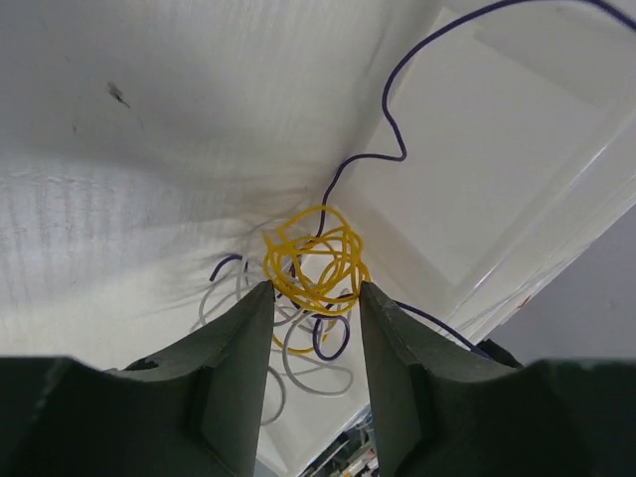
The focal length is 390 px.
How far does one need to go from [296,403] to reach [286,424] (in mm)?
21

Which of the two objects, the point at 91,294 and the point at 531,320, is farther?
the point at 531,320

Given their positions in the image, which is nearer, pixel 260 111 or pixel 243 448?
pixel 243 448

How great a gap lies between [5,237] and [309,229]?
12.2 cm

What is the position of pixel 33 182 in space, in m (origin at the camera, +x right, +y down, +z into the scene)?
(-0.075, -0.016, 0.101)

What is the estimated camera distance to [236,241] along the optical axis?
6.78 inches

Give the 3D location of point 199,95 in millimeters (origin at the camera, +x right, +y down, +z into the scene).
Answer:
(-35, -43, 112)

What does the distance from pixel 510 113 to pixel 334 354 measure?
0.138 m

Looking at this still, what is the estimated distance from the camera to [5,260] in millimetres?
112

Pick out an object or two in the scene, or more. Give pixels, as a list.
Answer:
- bright yellow cable [316,253]
- pale grey cable [289,374]
- purple cable [397,138]

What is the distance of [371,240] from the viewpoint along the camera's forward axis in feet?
0.593

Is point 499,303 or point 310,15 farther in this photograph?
point 499,303

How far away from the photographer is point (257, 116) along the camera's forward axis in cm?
13.0

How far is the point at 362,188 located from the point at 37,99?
12.7 centimetres

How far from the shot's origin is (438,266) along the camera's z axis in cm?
15.4

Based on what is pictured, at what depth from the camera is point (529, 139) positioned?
127mm

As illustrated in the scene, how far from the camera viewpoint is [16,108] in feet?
0.287

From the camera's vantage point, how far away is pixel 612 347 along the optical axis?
76.9 centimetres
